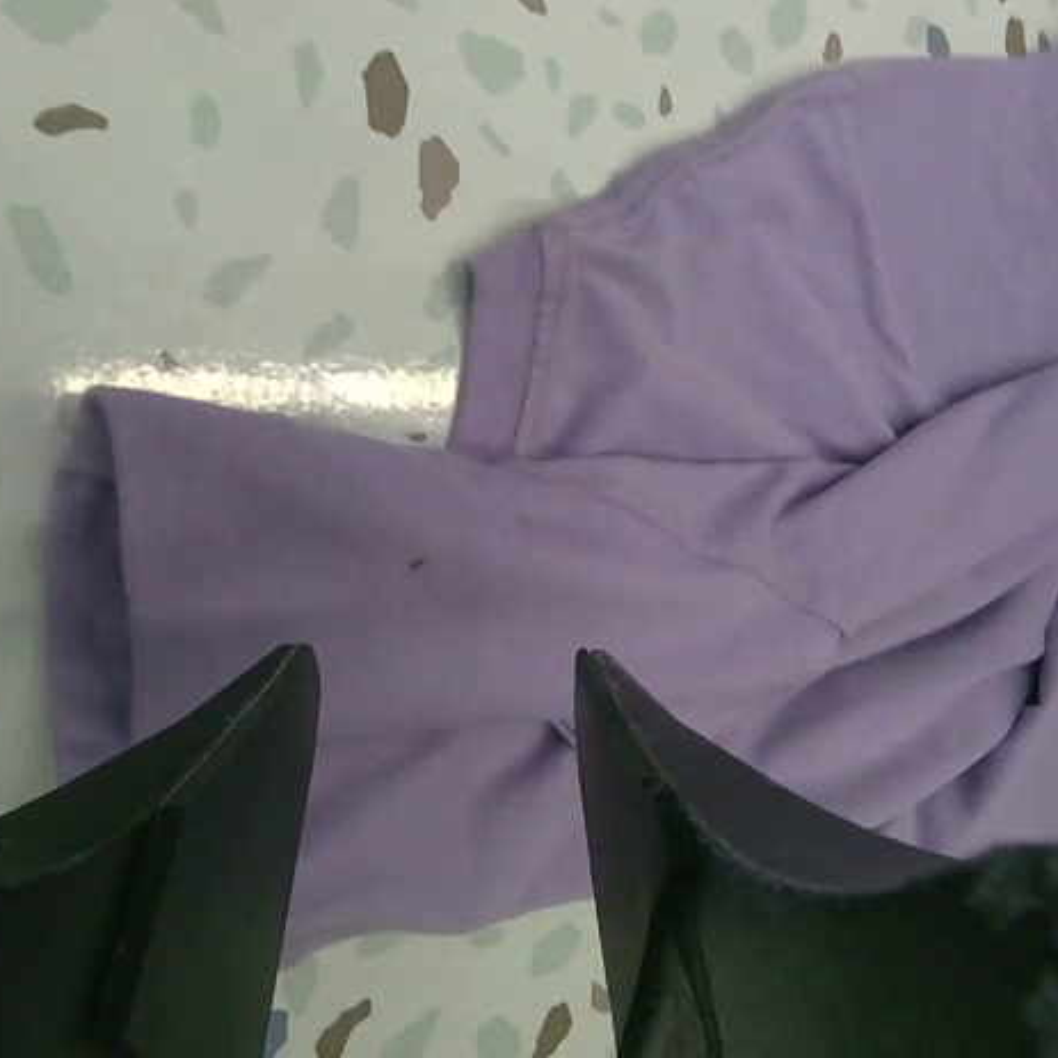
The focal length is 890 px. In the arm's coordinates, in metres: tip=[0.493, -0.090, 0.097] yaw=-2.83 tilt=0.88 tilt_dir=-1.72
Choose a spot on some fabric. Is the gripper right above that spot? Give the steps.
Fabric: pixel (800, 451)
Spot straight below the gripper: (314, 600)
Gap right in the picture ~ 0.180 m
Gap up in the picture ~ 0.036 m
Picture right, in the arm's axes = (cos(yaw), sin(yaw)) = (cos(-2.83), sin(-2.83)) = (-0.952, -0.307)
Picture up, in the arm's axes = (-sin(yaw), cos(yaw)) = (0.307, -0.952)
Move = gap right * picture right + gap up * picture up = 0.180 * (-0.952, -0.307) + 0.036 * (0.307, -0.952) = (-0.160, -0.090) m
Goal = tip + move = (0.493, -0.090) + (-0.160, -0.090) = (0.333, -0.180) m
Distance to move = sqrt((-0.160)**2 + (-0.090)**2) = 0.184 m
Lined up (within 0.02 m)? 0.184 >= 0.02, so no
